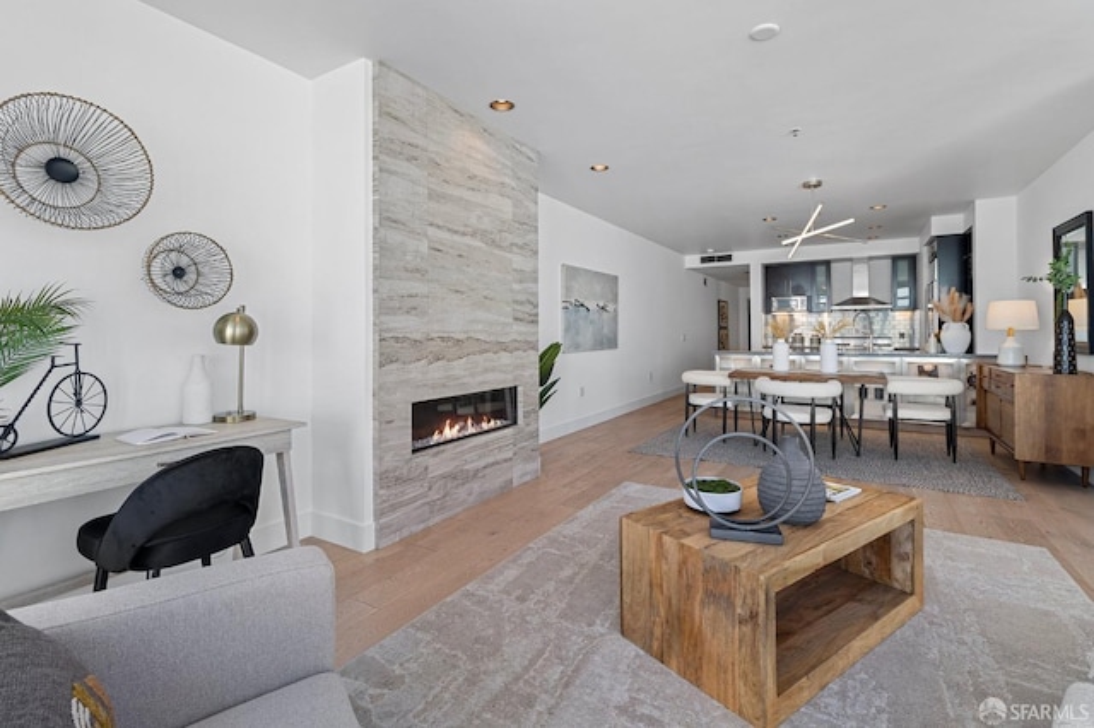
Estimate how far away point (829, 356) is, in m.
4.863
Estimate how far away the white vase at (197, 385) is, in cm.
240.2
